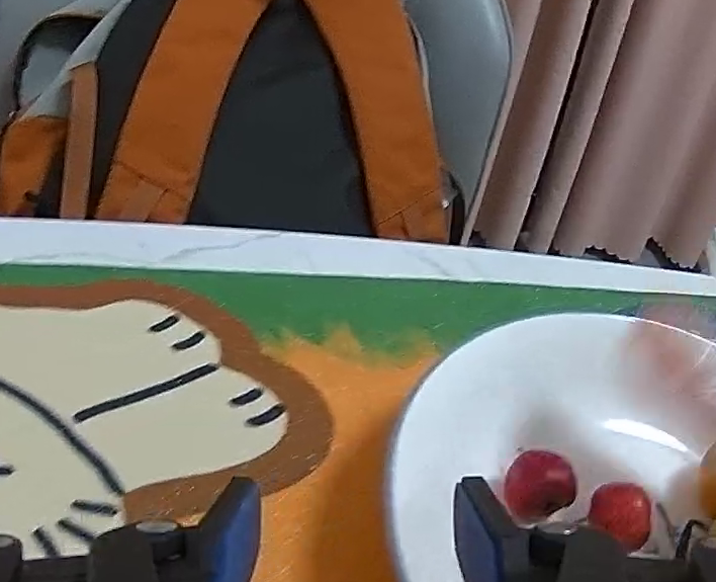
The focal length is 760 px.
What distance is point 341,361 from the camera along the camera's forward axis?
0.313m

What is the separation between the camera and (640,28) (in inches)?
57.08

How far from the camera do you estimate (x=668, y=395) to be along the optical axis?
29.2cm

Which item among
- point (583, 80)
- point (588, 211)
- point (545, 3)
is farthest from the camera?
point (588, 211)

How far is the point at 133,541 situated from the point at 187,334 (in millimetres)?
217

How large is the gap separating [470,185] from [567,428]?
42.4cm

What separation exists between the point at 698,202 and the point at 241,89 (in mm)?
1596

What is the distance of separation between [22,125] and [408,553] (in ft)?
1.661

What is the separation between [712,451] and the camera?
264 millimetres

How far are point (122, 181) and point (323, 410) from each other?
1.024ft

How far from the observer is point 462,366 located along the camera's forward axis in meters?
0.263

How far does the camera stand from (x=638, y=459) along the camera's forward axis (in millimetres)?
281

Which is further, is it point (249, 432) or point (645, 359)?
point (645, 359)

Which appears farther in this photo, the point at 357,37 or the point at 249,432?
the point at 357,37

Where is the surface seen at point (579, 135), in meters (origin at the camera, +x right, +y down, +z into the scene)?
(0.491, -0.347, 1.597)

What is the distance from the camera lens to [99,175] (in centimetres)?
53.3

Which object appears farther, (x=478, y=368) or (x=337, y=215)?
(x=337, y=215)

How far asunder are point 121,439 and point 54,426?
0.026m

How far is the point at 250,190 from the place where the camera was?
553mm

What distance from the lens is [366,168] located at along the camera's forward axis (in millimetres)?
579

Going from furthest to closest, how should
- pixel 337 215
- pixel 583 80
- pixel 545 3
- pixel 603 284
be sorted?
1. pixel 583 80
2. pixel 545 3
3. pixel 337 215
4. pixel 603 284

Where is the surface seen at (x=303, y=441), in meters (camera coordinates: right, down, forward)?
(-0.020, 0.056, 0.275)

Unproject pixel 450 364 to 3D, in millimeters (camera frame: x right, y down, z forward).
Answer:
(32, 26, 260)
